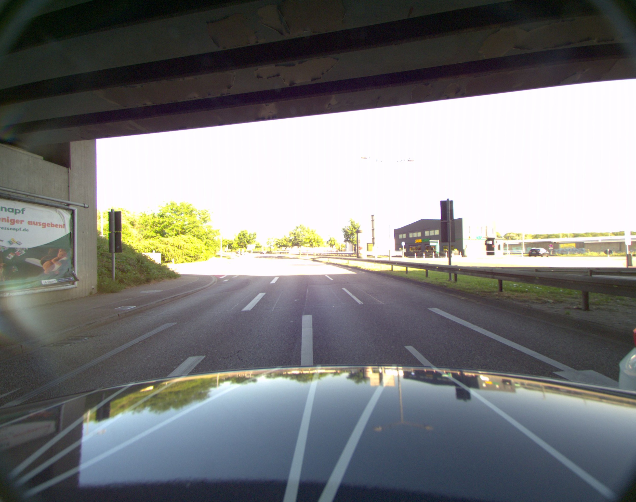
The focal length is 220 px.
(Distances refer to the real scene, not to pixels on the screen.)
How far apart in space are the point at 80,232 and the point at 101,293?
2.39 meters

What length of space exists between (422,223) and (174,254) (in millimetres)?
51011

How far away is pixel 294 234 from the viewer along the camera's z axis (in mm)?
59170

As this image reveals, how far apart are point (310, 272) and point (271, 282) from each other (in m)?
5.84

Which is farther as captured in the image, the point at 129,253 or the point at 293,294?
the point at 129,253

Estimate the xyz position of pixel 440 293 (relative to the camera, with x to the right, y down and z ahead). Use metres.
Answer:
(4.32, 1.42, 7.99)

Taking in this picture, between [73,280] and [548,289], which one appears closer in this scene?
[548,289]

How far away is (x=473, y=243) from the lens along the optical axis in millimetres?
41904

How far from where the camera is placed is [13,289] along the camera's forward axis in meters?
6.08

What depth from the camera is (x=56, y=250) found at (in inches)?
279

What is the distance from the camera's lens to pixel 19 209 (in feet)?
20.4

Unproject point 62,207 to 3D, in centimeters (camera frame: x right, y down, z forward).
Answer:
(-781, -140, 678)

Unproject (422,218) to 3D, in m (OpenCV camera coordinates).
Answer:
(22.82, -7.68, 49.18)

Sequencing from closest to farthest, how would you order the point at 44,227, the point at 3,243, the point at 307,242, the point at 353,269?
1. the point at 3,243
2. the point at 44,227
3. the point at 353,269
4. the point at 307,242

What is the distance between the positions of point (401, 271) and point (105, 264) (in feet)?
55.2

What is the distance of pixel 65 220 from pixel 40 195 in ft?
2.86

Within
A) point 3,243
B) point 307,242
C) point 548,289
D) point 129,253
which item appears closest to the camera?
point 548,289

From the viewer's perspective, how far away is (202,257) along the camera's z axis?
154ft

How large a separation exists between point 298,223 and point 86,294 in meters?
55.2

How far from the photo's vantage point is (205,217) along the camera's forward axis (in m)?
55.7

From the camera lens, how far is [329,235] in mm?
67336

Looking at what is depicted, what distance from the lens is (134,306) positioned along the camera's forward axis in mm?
7175

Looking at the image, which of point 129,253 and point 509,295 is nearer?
point 509,295
